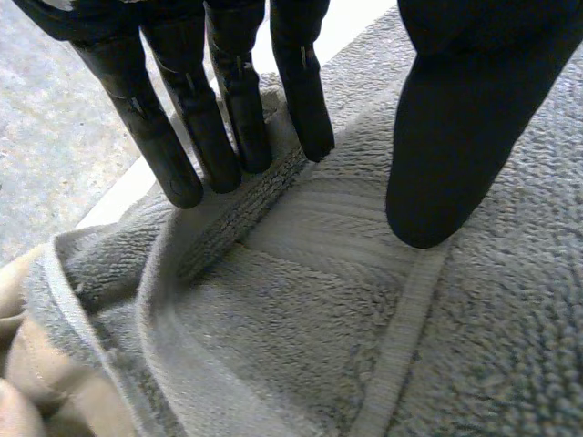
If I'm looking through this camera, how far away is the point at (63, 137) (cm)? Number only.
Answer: 49.4
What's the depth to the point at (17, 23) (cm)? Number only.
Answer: 45.2
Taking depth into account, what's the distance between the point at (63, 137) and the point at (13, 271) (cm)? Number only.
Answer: 32.5
